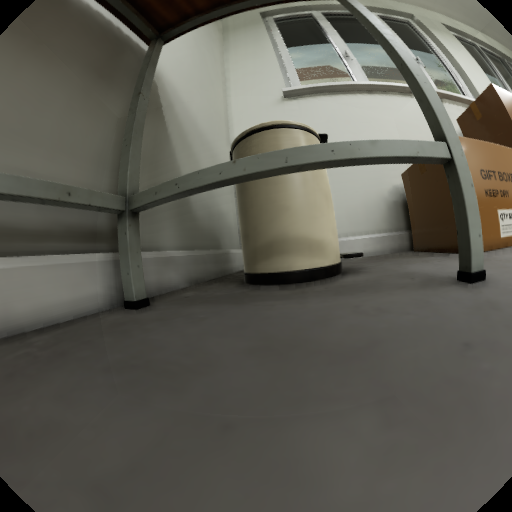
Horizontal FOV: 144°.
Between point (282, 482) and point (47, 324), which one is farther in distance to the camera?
point (47, 324)

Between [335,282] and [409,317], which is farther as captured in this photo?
[335,282]

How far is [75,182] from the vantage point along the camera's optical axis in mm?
236

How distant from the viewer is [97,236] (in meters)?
0.29

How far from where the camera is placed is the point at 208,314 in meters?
0.24

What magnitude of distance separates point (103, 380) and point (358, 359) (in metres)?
0.15

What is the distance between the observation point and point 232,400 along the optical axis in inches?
3.05

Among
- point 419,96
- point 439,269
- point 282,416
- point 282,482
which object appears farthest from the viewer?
point 439,269

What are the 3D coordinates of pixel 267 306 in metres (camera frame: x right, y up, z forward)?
(0.014, -0.063, 0.249)

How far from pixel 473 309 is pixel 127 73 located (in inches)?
29.76

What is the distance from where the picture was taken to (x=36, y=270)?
0.528ft

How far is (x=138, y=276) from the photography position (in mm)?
294

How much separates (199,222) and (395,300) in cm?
60.8

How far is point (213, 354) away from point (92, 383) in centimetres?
8.6

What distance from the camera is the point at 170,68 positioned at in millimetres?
463

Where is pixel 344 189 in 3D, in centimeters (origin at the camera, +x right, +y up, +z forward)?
(42.2, 31.7, 87.3)

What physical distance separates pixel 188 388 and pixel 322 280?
13.61 inches

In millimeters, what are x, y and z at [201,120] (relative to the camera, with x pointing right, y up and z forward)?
(-228, 567, 701)

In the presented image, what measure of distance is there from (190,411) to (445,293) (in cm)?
25.5

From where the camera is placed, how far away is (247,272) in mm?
462

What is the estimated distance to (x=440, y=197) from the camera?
1.505ft

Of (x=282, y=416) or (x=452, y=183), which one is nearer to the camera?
(x=282, y=416)

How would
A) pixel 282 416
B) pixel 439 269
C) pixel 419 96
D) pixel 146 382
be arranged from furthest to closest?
pixel 439 269 → pixel 419 96 → pixel 146 382 → pixel 282 416
